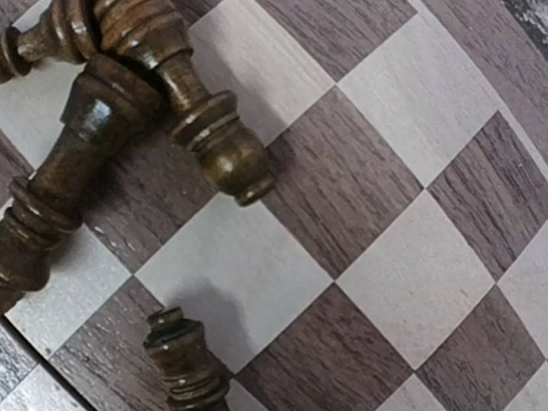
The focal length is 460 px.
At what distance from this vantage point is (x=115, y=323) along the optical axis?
0.294 feet

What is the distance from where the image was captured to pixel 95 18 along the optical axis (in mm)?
79

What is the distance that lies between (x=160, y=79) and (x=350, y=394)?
7.8 centimetres

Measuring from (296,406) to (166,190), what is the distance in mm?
55

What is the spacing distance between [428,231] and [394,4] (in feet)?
0.177

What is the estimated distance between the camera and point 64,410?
8.7cm

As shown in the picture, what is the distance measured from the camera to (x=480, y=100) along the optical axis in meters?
0.103

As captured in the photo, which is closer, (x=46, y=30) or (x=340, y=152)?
(x=46, y=30)

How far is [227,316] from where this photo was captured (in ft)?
0.306

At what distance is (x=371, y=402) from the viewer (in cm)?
9.8

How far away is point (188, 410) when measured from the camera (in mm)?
83

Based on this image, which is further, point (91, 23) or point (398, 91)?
point (398, 91)

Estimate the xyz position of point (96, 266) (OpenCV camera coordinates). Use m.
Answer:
(-0.037, 0.012, 0.089)

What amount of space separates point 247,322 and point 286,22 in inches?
2.59

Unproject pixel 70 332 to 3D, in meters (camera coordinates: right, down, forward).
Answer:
(-0.043, 0.027, 0.088)

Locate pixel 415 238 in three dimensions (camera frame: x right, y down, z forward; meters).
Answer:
(0.032, 0.007, 0.100)

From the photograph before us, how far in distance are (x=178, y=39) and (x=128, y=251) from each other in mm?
43

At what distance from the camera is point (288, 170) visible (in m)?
0.096

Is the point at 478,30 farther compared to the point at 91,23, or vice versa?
the point at 478,30

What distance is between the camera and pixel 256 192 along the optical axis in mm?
84
